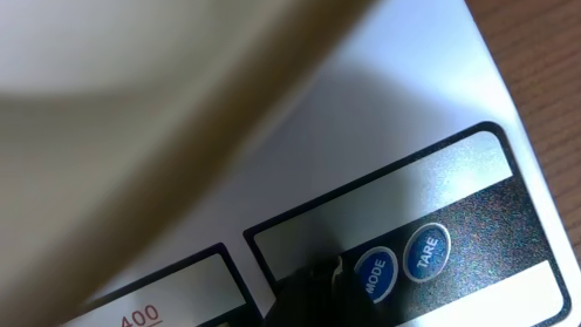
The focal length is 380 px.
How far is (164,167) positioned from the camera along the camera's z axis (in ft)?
0.317

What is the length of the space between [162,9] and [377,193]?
0.227 ft

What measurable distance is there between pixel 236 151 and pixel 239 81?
0.058ft

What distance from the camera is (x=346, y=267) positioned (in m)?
0.094

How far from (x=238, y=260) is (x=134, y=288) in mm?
27

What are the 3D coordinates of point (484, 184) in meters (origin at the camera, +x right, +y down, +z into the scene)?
(0.048, 0.005, 0.089)

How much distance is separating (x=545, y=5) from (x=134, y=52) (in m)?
0.115

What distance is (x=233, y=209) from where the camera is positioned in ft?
0.312

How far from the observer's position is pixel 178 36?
3.78 inches

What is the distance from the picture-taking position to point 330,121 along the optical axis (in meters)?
0.091

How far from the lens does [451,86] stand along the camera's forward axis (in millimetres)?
88

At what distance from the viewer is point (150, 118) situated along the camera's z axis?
0.318ft

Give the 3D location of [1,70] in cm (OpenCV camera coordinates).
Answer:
(-7.0, -2.3, 9.8)

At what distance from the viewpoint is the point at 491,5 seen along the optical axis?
0.106 m

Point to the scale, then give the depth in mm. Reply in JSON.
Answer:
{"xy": [441, 111], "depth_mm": 89}
